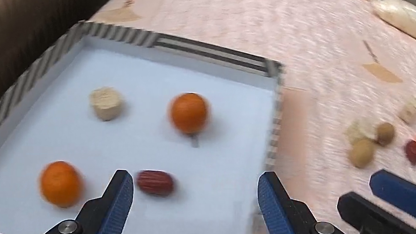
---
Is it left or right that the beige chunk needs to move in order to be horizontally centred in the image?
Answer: Right
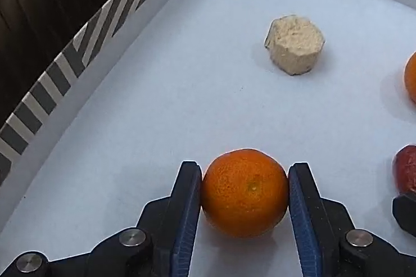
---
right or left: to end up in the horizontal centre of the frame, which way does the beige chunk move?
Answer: Left
